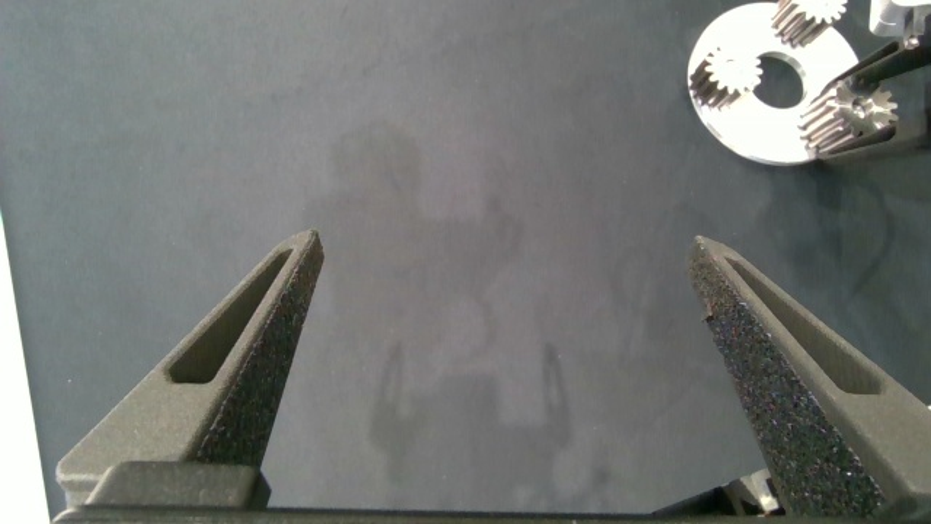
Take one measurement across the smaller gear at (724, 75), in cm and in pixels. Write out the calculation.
True size: about 3.8 cm
Opposite edges: (710, 53), (738, 97)
Size in the image = sqrt((738 - 710)^2 + (97 - 53)^2) = 52 px
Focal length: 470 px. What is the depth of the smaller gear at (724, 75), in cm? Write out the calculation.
Distance = focal length * true size / size in the image = 470 * 3.8 / 52 = 34.3 cm
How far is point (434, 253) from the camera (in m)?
0.32
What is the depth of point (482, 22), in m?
0.36
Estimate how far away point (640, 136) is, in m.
0.35
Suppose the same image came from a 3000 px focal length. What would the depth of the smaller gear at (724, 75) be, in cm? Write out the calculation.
Distance = focal length * true size / size in the image = 3000 * 3.8 / 52 = 219.2 cm
